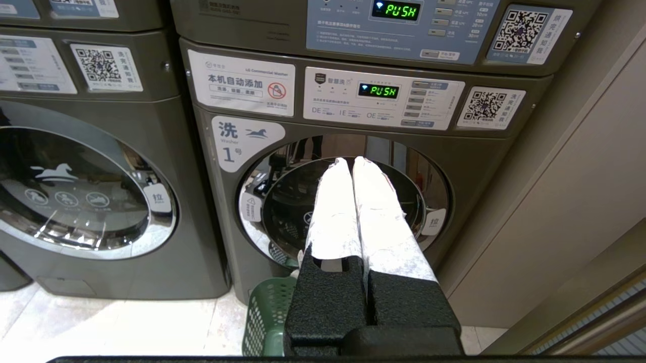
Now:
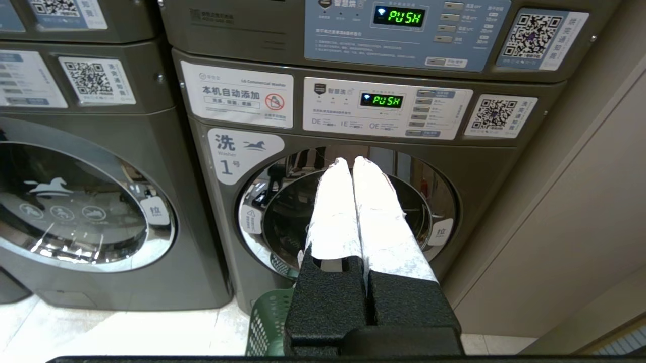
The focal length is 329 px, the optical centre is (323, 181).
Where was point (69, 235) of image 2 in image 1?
[72, 222]
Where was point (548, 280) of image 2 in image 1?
[537, 271]
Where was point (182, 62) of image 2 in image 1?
[189, 51]
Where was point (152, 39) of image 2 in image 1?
[160, 28]
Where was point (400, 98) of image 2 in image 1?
[396, 88]
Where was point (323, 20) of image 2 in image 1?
[324, 12]
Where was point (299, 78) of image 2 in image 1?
[300, 68]
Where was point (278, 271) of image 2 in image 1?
[276, 261]
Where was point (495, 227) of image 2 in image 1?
[486, 218]
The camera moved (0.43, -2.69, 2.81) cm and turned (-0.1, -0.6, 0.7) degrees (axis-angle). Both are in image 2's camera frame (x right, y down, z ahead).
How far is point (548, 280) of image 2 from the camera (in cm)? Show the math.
Match in image 1: (537, 271)
Lens distortion: small
Corrected for the turn = (537, 271) rotated by (0.1, 0.6, -0.7) degrees = (543, 268)
Parallax in y = 268 - 280 = -12 px
Pixels from centre = 268 - 181 = 87 px
Depth = (focal length * move down - pixels from centre * move ahead) / parallax = (329 * (-2.69) - 87 * 2.81) / (-12) = (-885.01 - 244.47) / (-12) = -1129.48 / (-12) = 94.1 cm
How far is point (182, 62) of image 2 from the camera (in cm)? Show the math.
Match in image 1: (189, 51)
Lens distortion: small
Corrected for the turn = (189, 51) rotated by (0.1, 0.6, -0.7) degrees = (191, 53)
Parallax in x = 191 - 182 = 9 px, too small to triangulate
Estimated depth ≈ 53.5 cm
